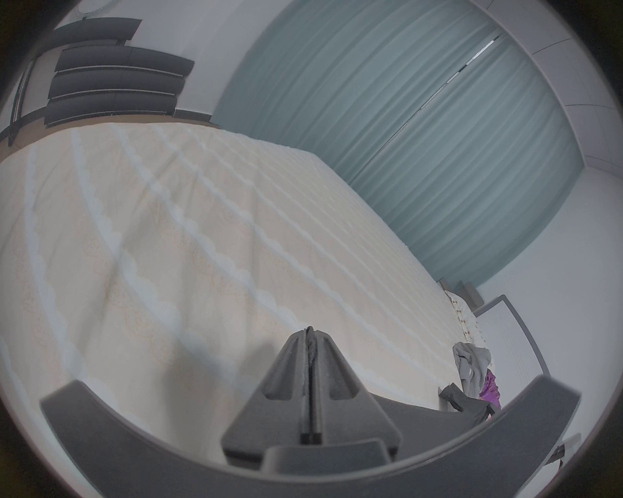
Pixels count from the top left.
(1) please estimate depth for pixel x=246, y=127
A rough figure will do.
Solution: 139 centimeters
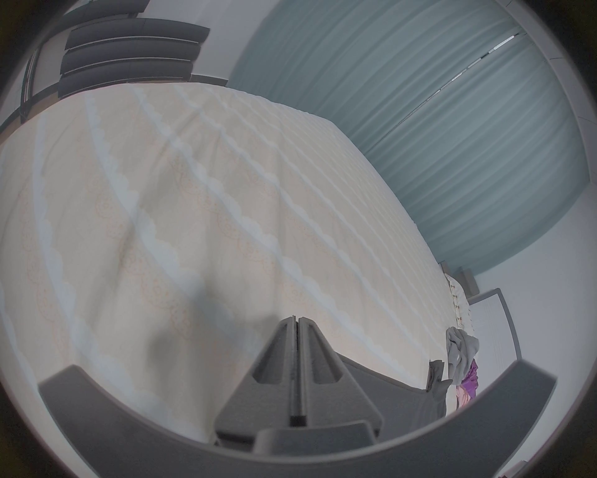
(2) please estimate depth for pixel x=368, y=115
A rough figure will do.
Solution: 98 centimeters
